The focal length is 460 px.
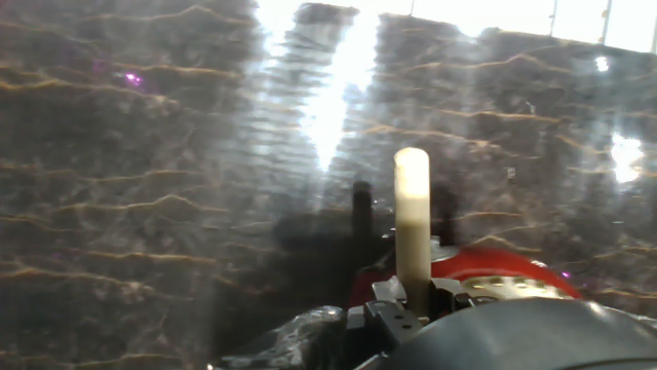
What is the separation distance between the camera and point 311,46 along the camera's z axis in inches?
14.45

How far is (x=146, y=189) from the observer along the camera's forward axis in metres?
0.365

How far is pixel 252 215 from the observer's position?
0.370 meters

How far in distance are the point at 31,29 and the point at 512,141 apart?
386 millimetres

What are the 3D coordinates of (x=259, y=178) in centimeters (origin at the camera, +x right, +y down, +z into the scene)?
(-6.1, -0.8, 36.9)

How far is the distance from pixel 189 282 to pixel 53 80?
18.6 cm

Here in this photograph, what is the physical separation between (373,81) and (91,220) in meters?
0.246

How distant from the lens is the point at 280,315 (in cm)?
37.5

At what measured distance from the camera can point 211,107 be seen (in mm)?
365

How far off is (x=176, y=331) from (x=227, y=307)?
4.4 centimetres

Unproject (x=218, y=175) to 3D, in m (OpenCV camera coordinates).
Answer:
(-0.093, -0.010, 0.368)

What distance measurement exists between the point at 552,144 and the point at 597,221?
74 millimetres

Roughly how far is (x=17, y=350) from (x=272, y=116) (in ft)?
0.895

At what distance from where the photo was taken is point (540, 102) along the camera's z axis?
37.8 cm

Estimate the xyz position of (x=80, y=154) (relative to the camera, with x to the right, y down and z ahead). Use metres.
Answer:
(-0.197, -0.026, 0.362)

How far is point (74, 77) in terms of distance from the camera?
14.12 inches

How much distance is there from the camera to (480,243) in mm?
381

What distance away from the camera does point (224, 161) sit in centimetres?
36.7
